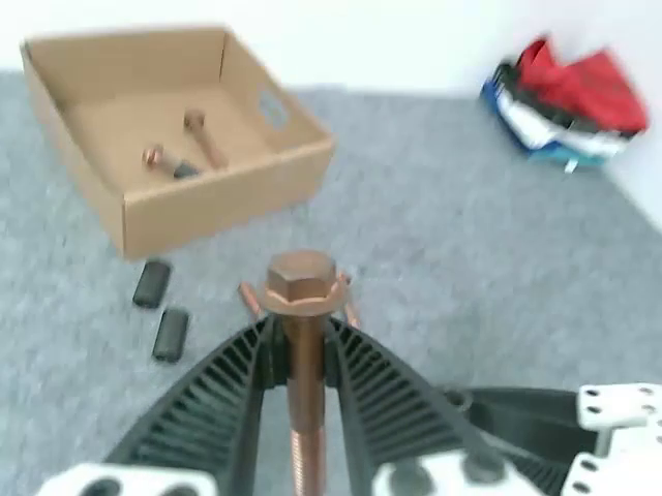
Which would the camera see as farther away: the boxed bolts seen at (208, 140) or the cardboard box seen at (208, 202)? Looks like the boxed bolts.
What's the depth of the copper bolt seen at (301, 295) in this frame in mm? The depth is 108 millimetres.
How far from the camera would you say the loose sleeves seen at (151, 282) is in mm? The loose sleeves seen at (151, 282) sits about 331 millimetres away.
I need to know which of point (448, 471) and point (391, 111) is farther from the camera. It would be point (391, 111).
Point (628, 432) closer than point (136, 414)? Yes.
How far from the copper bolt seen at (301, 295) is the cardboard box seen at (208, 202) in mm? Straight line: 265 millimetres.
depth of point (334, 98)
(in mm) It's about 584 millimetres away.
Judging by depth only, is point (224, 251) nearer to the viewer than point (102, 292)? No.
